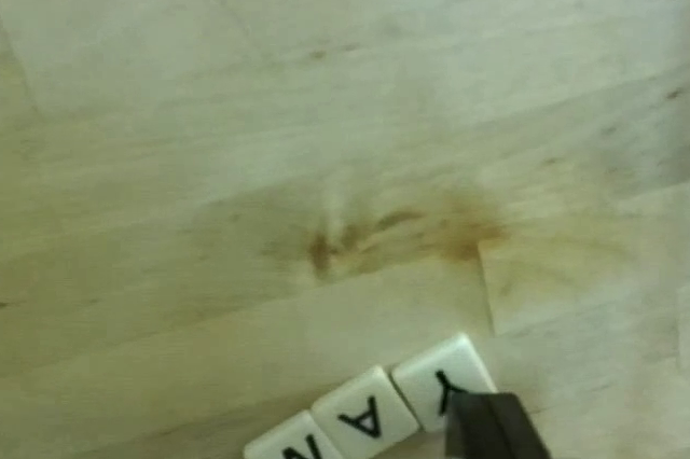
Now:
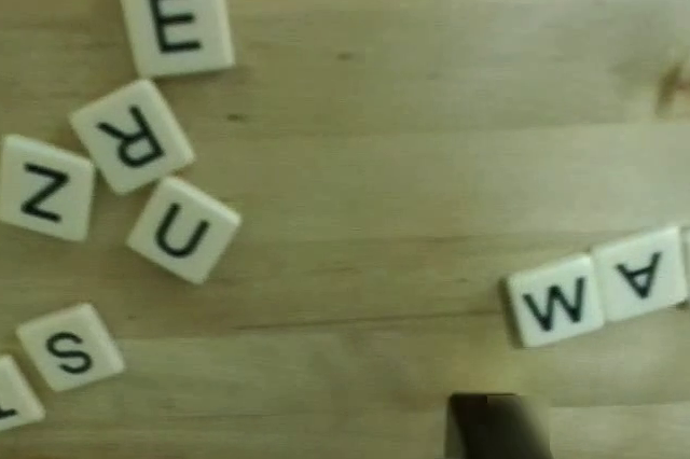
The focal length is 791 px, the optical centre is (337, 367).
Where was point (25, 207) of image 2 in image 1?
out of view
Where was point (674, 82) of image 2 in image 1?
[323, 249]
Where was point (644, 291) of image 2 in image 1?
[375, 431]
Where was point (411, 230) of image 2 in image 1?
[134, 431]
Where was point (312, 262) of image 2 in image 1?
out of view
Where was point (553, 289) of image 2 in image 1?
[288, 451]
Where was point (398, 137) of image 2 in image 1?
[84, 358]
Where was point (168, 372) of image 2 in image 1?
out of view
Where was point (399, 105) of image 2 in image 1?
[72, 332]
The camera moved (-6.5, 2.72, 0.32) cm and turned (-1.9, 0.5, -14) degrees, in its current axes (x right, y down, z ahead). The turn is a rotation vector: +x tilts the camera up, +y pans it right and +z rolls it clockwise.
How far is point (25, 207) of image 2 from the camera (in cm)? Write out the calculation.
Same point in image 1: out of view, so can't triangulate
Depth ≈ 16.8 cm
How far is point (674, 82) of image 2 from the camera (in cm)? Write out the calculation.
Same point in image 1: (323, 249)
Lens distortion: small
Without the rotation = (323, 249) rotated by (1.9, -0.5, 14) degrees = (348, 222)
Shift in x = 348 - 674 = -326 px
Pixels from centre = 348 - 337 = 11 px
Depth = (focal length · move right - pixels from centre · move ahead) / shift = (791 · (-6.5) - 11 · 0.32) / (-326) = (-5141.5 - 3.52) / (-326) = -5145.02 / (-326) = 15.8 cm
